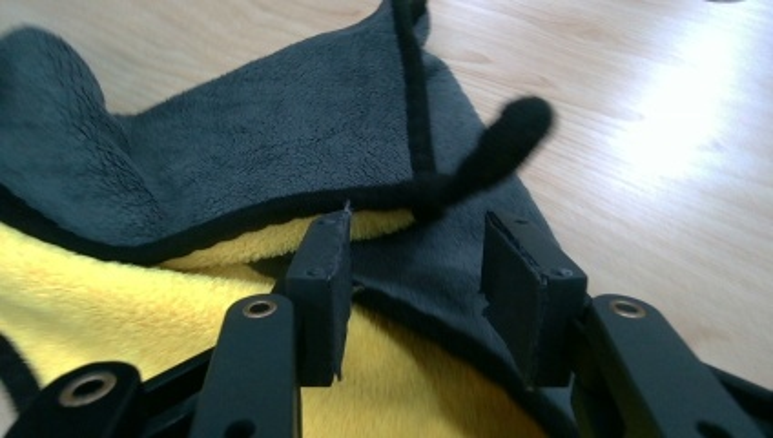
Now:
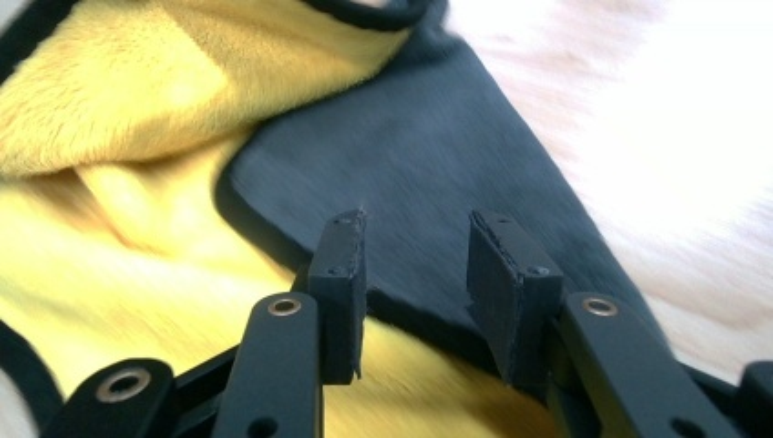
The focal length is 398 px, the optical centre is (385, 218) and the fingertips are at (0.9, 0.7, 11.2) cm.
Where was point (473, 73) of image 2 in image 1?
[449, 94]
